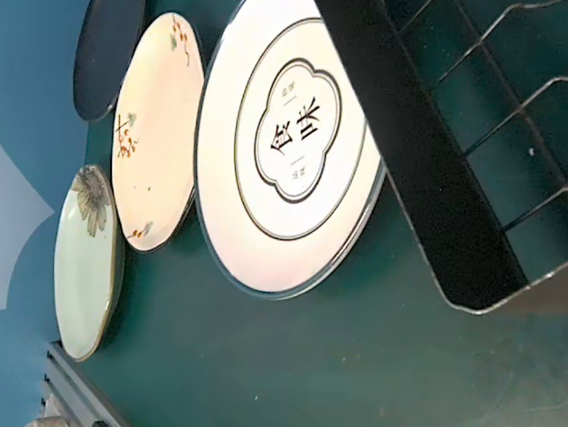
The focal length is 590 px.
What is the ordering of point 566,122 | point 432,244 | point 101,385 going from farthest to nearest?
point 101,385
point 566,122
point 432,244

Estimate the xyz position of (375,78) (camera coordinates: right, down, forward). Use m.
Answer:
(0.039, -0.054, 0.251)

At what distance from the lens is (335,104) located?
1.152 feet

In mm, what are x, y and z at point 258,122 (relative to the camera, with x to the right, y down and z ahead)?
(-17, -61, 417)

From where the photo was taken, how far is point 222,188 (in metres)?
0.435

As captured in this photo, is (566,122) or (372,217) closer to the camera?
(566,122)

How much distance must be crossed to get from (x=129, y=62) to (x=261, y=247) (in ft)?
1.041

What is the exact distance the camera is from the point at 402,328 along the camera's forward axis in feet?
0.980

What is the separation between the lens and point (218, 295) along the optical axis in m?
0.454

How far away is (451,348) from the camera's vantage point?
0.273 m

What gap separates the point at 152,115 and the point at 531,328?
42.3 centimetres

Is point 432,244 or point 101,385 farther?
point 101,385

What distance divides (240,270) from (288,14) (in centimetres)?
16.1

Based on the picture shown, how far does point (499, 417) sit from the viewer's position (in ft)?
0.822

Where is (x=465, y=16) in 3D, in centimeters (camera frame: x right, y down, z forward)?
(8.6, -8.7, 27.7)

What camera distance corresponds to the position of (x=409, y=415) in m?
0.290

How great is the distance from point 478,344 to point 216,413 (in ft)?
0.794

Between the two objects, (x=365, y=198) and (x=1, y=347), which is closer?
(x=365, y=198)

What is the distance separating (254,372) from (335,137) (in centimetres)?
16.2

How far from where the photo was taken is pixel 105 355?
2.092ft

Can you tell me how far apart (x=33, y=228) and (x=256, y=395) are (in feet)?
1.602

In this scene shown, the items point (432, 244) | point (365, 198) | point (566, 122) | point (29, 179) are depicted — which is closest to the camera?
point (432, 244)

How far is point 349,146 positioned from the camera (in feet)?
1.105
